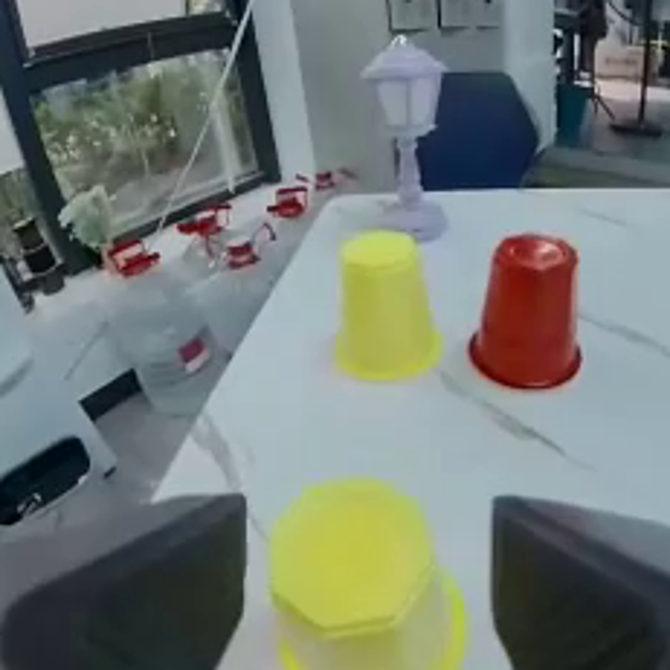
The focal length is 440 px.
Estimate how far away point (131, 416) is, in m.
1.29
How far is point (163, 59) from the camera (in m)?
1.45
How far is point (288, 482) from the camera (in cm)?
21.7
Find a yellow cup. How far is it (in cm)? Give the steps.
Location: (390, 303)
Opposite edges: (340, 305), (427, 305)
Size in the image = 427 - 340 = 87 px
True size ~ 5.4 cm
Depth = focal length * true size / size in the image = 440 * 5.4 / 87 = 27.3 cm
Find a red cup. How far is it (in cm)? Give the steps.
Location: (529, 308)
Opposite edges: (482, 311), (575, 311)
Size in the image = 575 - 482 = 93 px
True size ~ 5.4 cm
Depth = focal length * true size / size in the image = 440 * 5.4 / 93 = 25.5 cm
